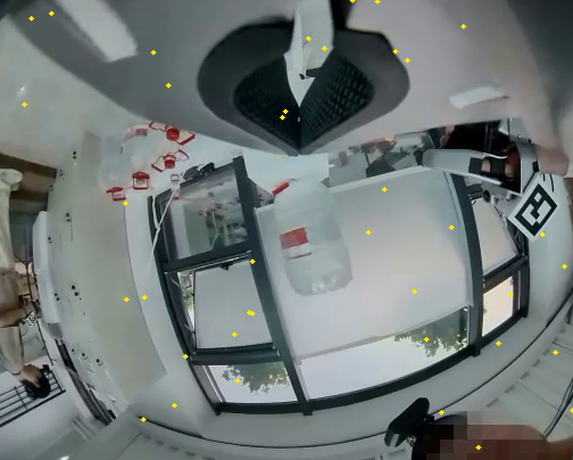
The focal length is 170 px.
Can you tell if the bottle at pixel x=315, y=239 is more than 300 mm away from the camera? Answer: yep
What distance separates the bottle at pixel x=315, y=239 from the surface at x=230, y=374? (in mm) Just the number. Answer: 1645
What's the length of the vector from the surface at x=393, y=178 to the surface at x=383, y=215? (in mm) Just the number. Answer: 305
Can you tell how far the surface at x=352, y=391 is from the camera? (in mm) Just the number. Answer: 1075
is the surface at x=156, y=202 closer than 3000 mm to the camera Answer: yep
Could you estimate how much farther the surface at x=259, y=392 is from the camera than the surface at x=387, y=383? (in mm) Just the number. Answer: 213
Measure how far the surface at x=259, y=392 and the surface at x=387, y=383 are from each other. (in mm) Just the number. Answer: 1169
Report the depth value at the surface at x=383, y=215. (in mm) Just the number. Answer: 1118
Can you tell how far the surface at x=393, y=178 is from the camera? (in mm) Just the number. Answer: 1122
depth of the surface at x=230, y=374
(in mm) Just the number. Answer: 1307
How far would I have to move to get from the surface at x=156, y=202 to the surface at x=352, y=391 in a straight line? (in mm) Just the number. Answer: 2434
